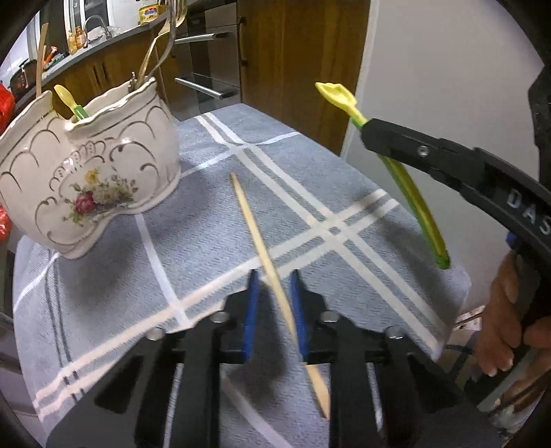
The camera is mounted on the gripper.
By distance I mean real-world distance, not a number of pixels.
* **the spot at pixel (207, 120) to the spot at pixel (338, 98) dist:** 18.8 cm.
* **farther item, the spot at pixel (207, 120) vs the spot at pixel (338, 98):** The spot at pixel (207, 120).
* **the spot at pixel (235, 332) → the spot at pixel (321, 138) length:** 43.2 cm.
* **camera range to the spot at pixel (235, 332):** 7.2 cm.
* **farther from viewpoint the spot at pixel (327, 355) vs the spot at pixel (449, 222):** The spot at pixel (449, 222).
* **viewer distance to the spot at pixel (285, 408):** 8.4 cm.
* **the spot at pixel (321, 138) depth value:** 42.0 cm.
